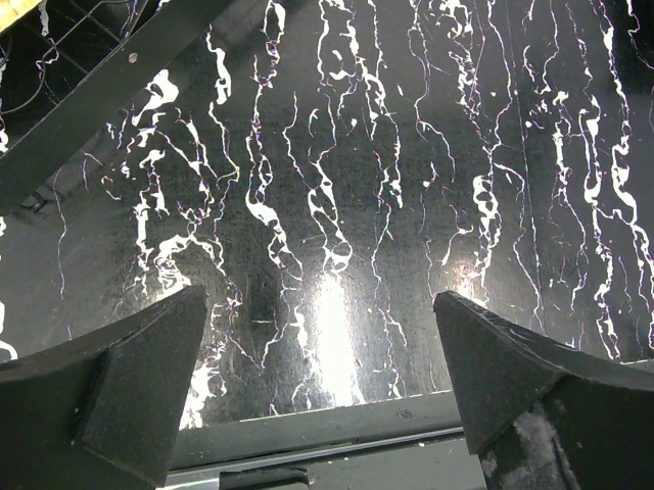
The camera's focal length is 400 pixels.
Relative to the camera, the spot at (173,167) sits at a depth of 0.337 m.
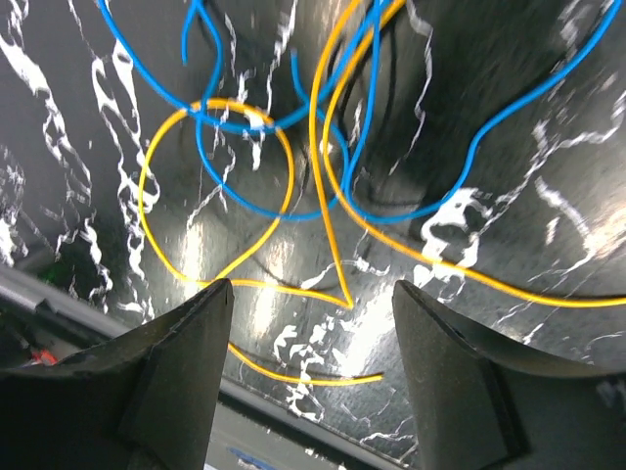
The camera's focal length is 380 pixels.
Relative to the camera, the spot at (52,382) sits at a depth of 0.048 m.
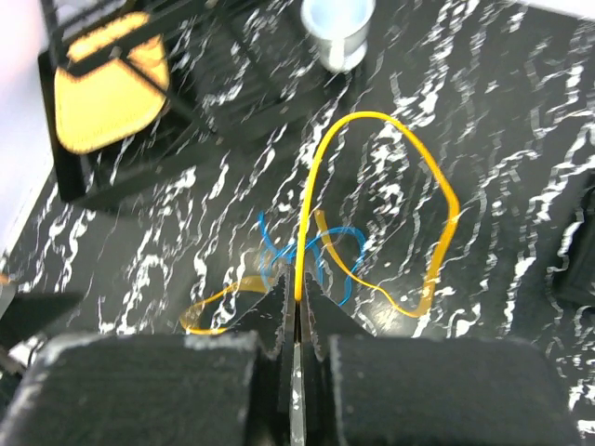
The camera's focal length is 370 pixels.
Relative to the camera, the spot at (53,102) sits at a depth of 0.562 m.
